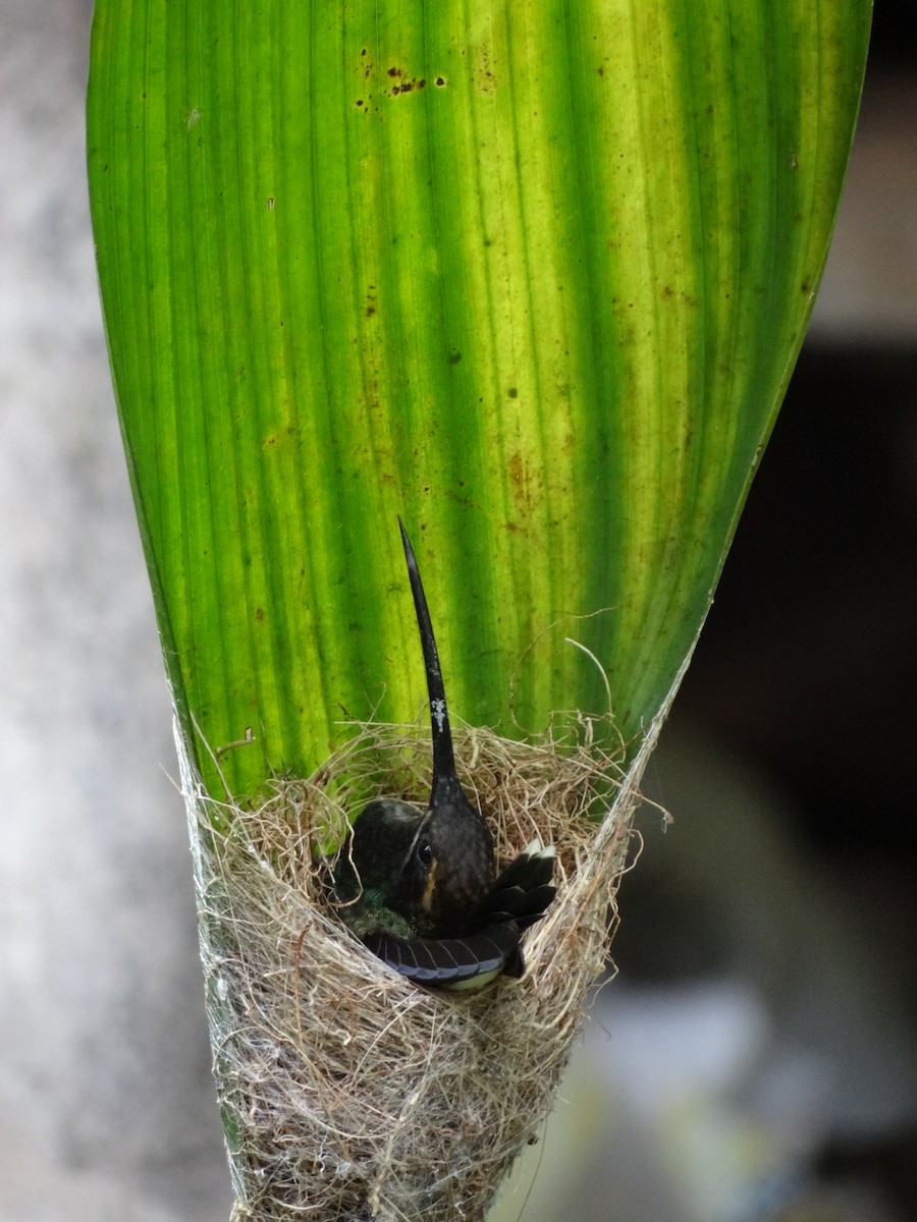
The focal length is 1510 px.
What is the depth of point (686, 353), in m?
0.18
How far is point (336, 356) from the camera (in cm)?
17.9
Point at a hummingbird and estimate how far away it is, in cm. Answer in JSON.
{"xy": [436, 867], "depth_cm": 16.7}
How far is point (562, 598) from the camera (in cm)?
18.3
